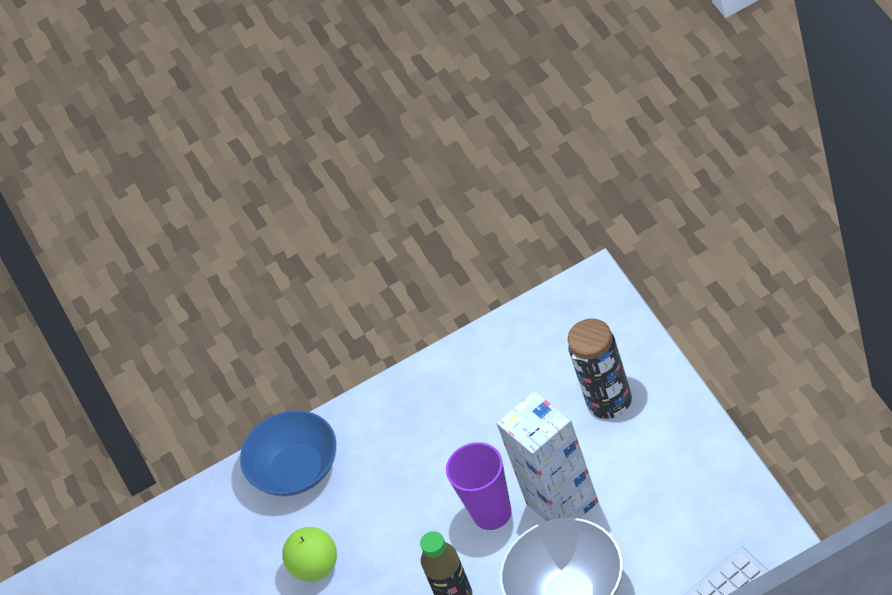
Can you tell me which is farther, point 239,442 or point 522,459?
point 239,442

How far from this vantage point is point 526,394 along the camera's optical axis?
413.3cm

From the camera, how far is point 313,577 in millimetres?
4001

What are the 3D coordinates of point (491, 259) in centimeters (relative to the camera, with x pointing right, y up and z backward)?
(7.4, 6.1, -509.6)

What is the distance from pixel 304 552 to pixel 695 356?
43.02 inches

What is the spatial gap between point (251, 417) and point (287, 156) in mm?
529

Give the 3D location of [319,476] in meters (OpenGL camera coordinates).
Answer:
(-0.165, -0.233, -4.117)

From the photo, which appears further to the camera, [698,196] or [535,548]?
[698,196]

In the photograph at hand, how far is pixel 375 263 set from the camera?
5.14 m

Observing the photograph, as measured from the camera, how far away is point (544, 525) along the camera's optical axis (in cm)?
394.3

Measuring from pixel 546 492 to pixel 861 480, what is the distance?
3.028 feet

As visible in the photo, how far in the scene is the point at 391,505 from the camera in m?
4.08

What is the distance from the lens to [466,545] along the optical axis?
4015 mm

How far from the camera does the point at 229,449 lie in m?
4.99

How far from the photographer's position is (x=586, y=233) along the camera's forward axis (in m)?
5.08

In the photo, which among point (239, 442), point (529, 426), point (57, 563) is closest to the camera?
point (529, 426)

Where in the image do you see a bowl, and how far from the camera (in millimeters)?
(288, 453), 4157 millimeters

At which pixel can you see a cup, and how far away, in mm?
(480, 483), 4025 mm

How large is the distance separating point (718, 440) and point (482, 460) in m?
0.30
